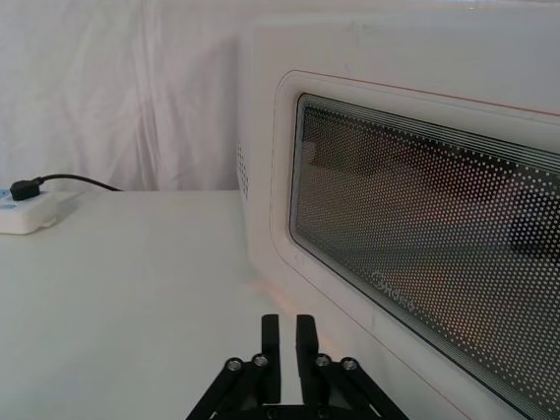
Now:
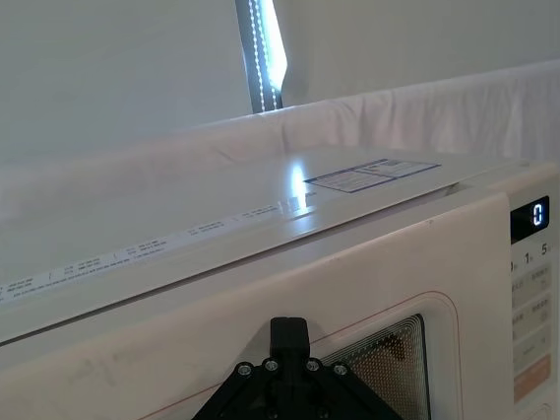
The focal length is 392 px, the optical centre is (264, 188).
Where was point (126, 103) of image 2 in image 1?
out of view
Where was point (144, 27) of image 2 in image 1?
out of view
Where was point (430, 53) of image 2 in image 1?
out of view
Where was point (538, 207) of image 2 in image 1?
out of view
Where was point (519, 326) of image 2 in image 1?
out of view
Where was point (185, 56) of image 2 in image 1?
out of view
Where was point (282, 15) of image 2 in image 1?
out of view
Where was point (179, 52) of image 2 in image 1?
out of view
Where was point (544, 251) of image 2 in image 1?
out of view
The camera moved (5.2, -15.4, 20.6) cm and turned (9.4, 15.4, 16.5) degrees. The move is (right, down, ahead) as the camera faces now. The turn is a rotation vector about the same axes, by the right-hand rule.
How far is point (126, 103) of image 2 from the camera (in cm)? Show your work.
In image 1: out of view, so can't triangulate
Estimated depth ≈ 67.8 cm
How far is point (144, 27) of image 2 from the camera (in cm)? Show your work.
In image 1: out of view, so can't triangulate
Estimated depth ≈ 67.2 cm
